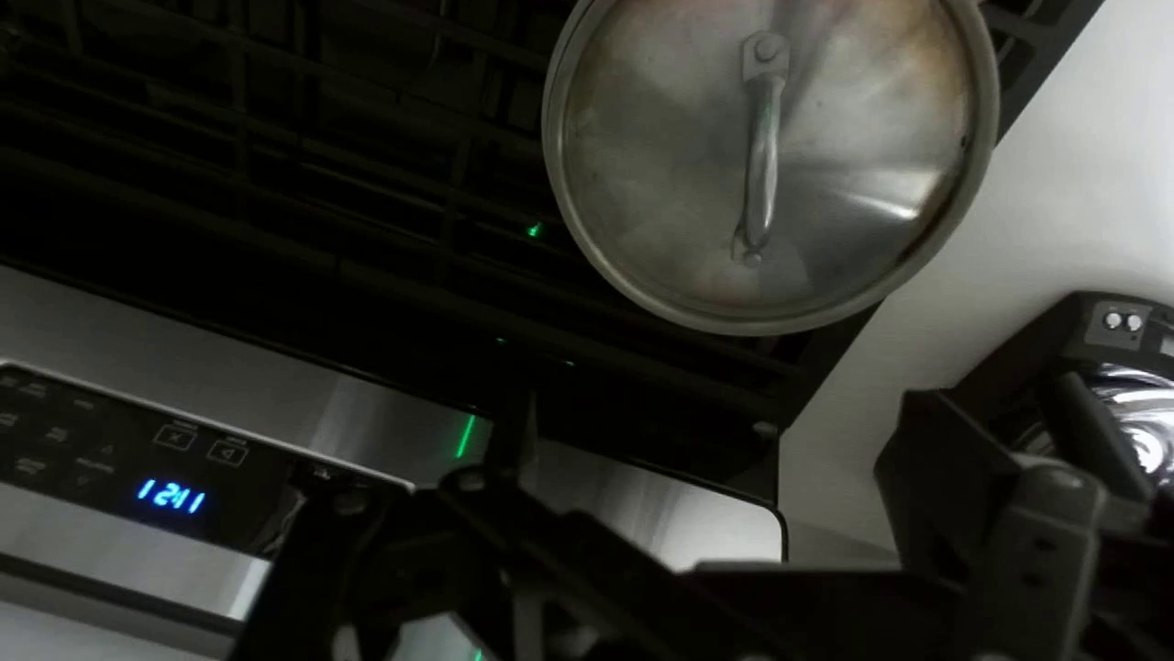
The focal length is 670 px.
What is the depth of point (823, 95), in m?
0.30
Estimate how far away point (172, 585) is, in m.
0.38
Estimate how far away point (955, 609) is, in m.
0.08
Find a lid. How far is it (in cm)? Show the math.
Location: (768, 127)
Edges: (548, 167), (984, 167)
Size in pixels = 984 − 548 = 436 px
Real size ≈ 19.5 cm
Distance = focal length × real size / size in pixels = 670 × 19.5 / 436 = 30.0 cm
